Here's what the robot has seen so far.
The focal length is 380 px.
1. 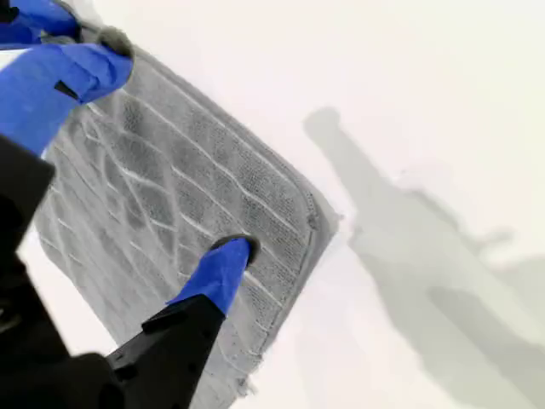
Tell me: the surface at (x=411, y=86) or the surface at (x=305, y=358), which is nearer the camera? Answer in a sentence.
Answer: The surface at (x=411, y=86) is in front.
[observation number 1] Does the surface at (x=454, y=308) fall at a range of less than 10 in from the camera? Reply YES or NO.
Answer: YES.
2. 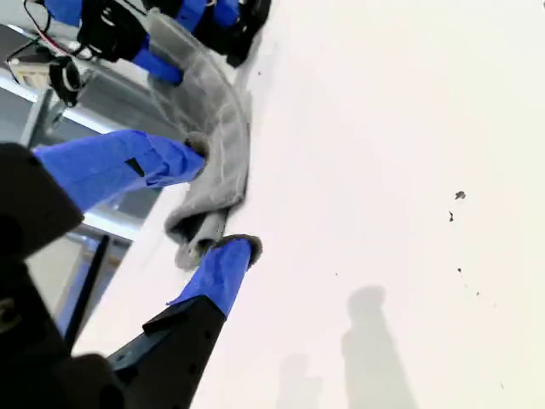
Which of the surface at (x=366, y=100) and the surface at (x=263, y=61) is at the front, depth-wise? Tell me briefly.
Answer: the surface at (x=366, y=100)
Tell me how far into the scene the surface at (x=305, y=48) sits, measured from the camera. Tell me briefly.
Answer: Maybe 13.9 in.
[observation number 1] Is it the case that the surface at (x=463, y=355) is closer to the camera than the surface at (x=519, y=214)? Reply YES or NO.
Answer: NO.
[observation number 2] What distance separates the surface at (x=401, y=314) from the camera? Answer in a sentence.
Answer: The depth is 5.6 in.
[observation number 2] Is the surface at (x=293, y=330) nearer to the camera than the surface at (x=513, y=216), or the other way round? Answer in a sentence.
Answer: The surface at (x=513, y=216) is the nearer one.
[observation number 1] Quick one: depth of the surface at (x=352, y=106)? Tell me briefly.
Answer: 7.2 in.
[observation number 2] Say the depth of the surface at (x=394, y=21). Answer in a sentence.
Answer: It's roughly 9.3 in from the lens.
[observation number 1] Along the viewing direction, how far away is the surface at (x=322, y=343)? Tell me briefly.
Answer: About 9.1 in from the camera.
